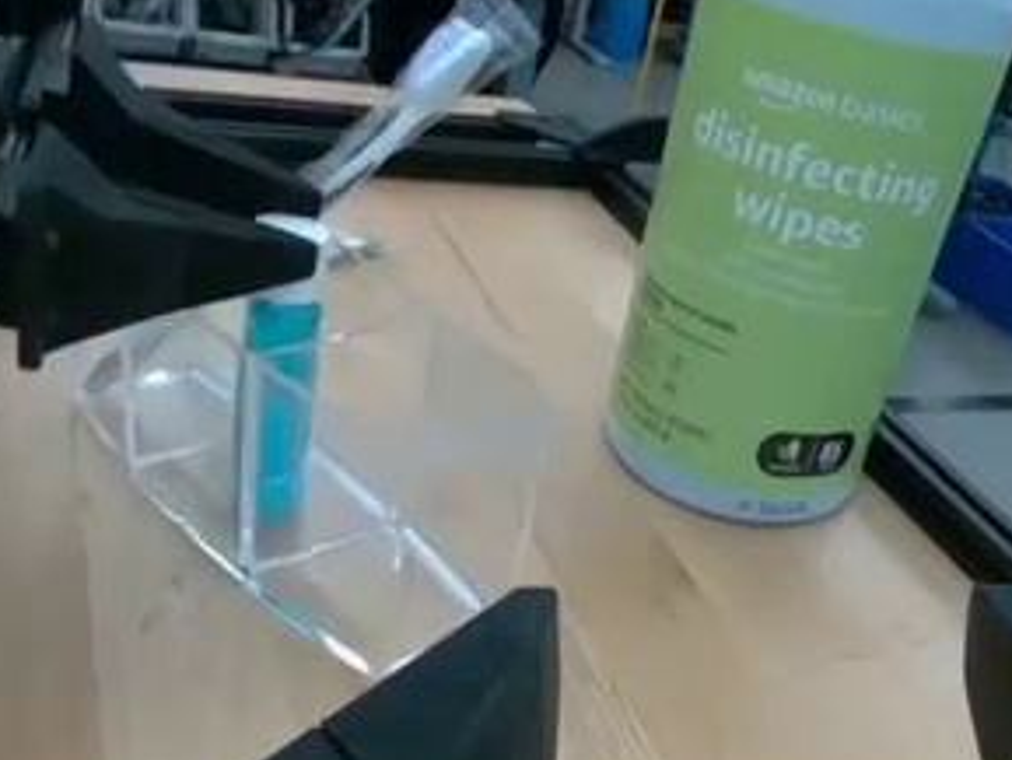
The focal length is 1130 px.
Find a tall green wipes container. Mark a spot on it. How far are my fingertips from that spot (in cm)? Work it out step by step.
Where the fingertips would meet: at (762, 628), depth ≈ 10.9 cm
Tall green wipes container: at (863, 8), depth ≈ 33.1 cm
Forward = object depth - fingertip depth = 33.1 - 10.9 = 22.2 cm
Right of the fingertips ≈ 5.2 cm
Down from the fingertips ≈ -14.4 cm
Total distance = √(forward² + right² + down²) = √(22.2² + 5.2² + (-14.4)²) = 27.0 cm
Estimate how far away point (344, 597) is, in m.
0.343
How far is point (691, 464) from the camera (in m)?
0.416
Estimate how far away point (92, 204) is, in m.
0.273
